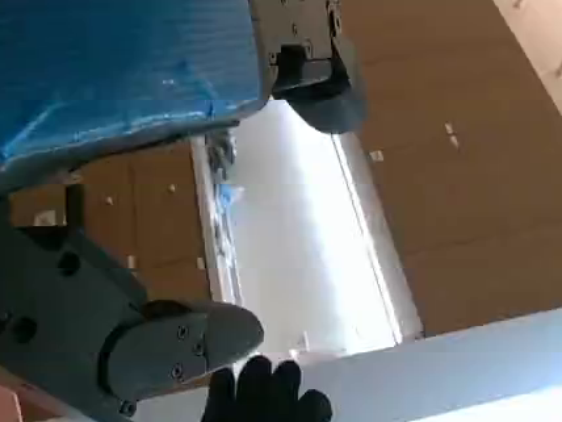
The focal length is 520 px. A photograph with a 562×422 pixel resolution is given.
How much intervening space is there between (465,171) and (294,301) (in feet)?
2.566

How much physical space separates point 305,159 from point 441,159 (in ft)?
1.754

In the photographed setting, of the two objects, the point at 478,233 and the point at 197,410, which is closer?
the point at 197,410

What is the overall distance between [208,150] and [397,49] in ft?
2.907

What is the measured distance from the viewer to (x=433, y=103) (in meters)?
2.022

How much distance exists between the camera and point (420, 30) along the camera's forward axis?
2.190 metres

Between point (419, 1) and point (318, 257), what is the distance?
1218 mm

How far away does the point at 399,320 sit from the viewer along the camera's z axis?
171.1 cm

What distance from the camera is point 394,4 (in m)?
2.272

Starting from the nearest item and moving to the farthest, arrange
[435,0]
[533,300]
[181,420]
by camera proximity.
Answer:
[181,420]
[533,300]
[435,0]

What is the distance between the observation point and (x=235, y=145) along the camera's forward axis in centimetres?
215.7

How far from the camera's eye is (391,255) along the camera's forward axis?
1.816 metres

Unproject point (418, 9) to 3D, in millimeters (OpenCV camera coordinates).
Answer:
(592, -865, 2246)

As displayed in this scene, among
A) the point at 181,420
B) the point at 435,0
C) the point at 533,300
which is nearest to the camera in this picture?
the point at 181,420

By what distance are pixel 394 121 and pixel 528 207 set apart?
0.574 metres

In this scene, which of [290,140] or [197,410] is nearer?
[197,410]

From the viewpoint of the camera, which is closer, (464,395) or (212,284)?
(464,395)

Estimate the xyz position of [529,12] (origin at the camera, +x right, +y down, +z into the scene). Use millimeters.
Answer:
(1241, -988, 2594)

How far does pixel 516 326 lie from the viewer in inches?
38.79

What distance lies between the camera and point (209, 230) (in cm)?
182.0

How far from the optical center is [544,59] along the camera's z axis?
245.9cm

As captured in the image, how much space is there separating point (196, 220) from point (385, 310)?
737mm

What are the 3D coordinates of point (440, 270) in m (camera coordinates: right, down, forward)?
(0.531, 0.198, 1.711)
